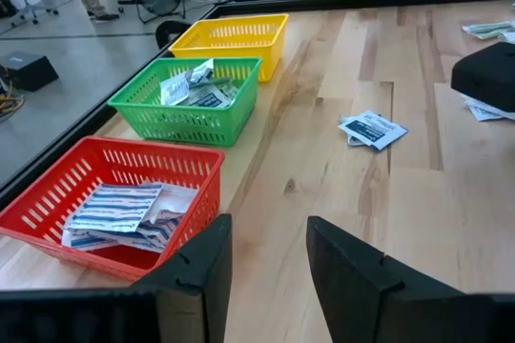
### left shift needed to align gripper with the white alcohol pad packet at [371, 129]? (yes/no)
No.

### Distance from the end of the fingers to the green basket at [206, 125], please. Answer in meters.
Around 0.229 meters to the green basket at [206, 125].

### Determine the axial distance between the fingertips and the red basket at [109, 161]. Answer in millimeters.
I'd say 190 millimeters.

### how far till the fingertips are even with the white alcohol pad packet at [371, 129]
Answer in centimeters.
21.7 centimeters along the approach axis.

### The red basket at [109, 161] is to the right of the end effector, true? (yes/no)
No.

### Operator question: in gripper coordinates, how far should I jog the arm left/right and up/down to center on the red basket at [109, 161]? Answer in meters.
You'd move 0.142 meters left and 0.036 meters down.

